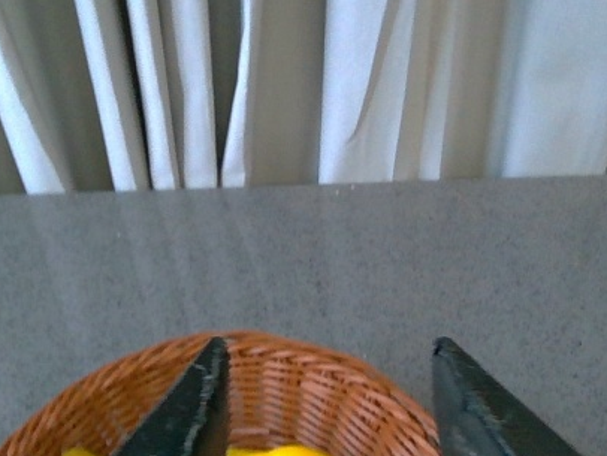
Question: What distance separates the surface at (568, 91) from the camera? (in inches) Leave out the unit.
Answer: 21.8

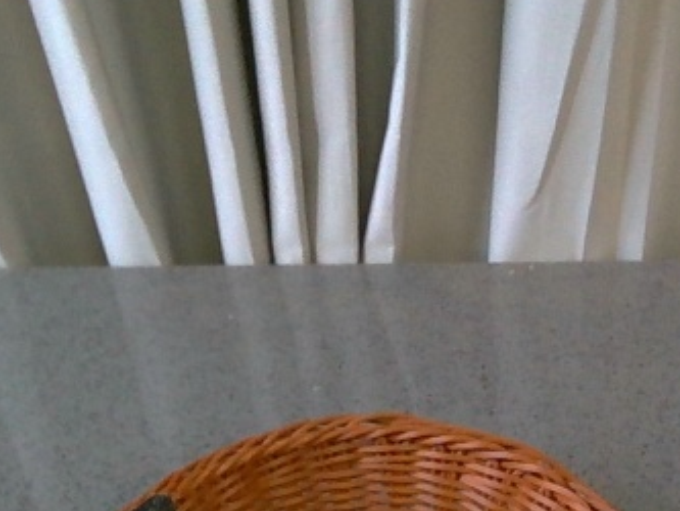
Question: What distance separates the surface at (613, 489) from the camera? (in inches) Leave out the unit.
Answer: 16.2

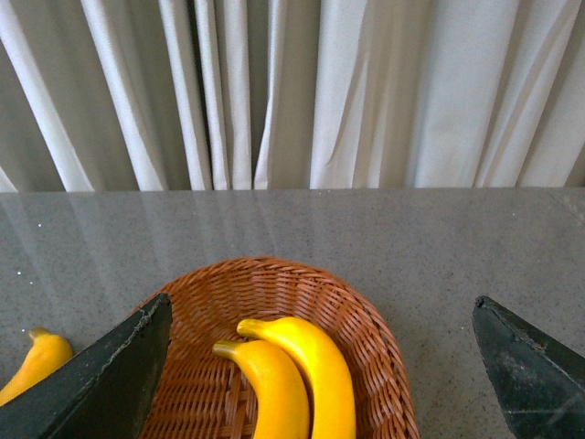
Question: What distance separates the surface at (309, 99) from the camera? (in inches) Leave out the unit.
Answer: 22.8

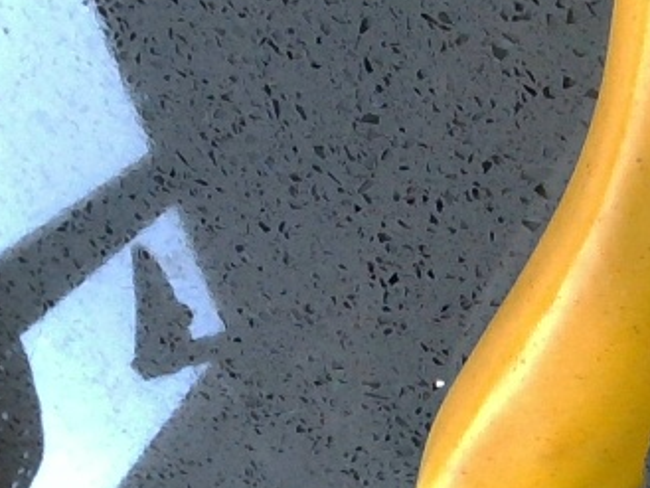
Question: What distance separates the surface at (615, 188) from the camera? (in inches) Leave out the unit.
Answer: 4.7

